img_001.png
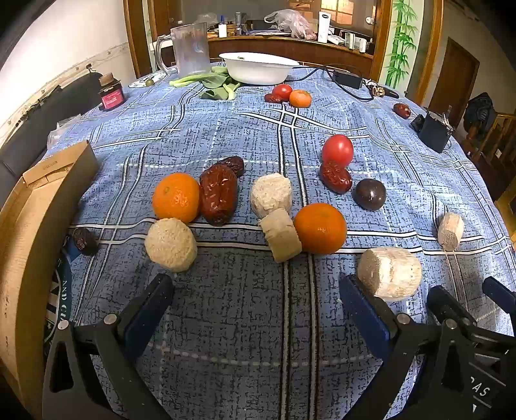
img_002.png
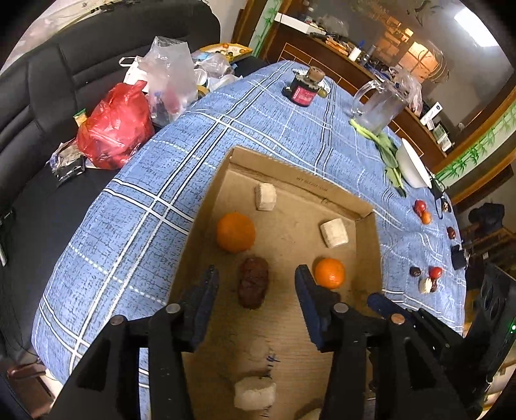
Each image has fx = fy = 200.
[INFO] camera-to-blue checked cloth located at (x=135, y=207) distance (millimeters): 164
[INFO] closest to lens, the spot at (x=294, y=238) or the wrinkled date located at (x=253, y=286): wrinkled date located at (x=253, y=286)
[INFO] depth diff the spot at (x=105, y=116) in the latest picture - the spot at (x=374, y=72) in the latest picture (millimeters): -341
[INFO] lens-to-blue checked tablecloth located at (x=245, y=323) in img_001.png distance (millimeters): 98
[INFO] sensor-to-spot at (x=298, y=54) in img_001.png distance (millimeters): 635
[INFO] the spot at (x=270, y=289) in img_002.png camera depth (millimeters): 179
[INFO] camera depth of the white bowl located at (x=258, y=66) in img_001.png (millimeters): 259
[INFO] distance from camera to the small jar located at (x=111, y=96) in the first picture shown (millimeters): 290
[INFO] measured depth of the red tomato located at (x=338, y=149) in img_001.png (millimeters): 155
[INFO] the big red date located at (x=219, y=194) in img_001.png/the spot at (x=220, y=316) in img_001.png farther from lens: big red date located at (x=219, y=194) in img_001.png
